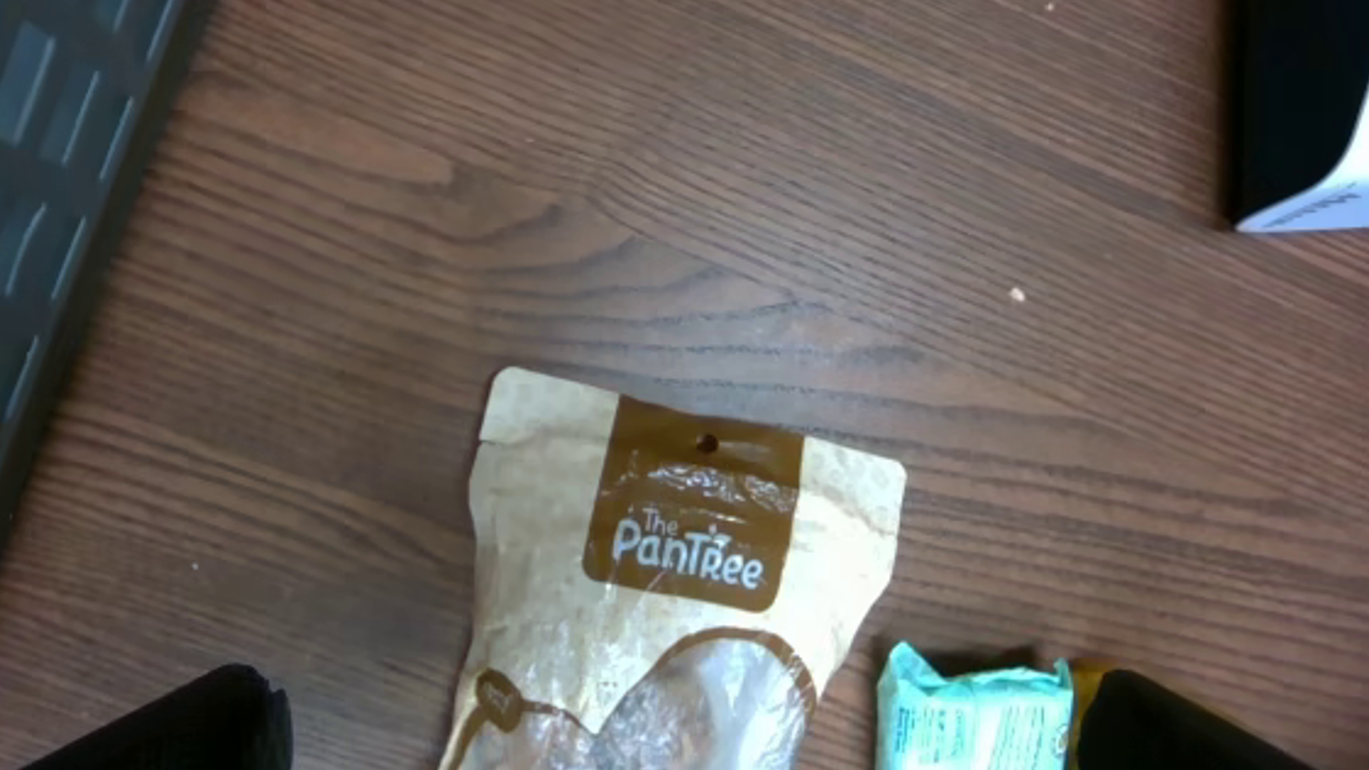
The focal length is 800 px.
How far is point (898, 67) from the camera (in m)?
0.298
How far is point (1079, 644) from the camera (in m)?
0.325
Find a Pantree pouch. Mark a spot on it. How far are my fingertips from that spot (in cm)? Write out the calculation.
Where the fingertips would meet: at (652, 715), depth ~ 9.5 cm
Pantree pouch: at (688, 534), depth ~ 27.0 cm
Ahead = object depth - fingertip depth = 27.0 - 9.5 = 17.5 cm
Right of the fingertips ~ 1.0 cm
Down from the fingertips ~ 0.0 cm
Distance = sqrt(ahead**2 + right**2 + down**2) = sqrt(17.5**2 + 1.0**2 + 0.0**2) = 17.5 cm
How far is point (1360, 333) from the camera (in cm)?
33.1
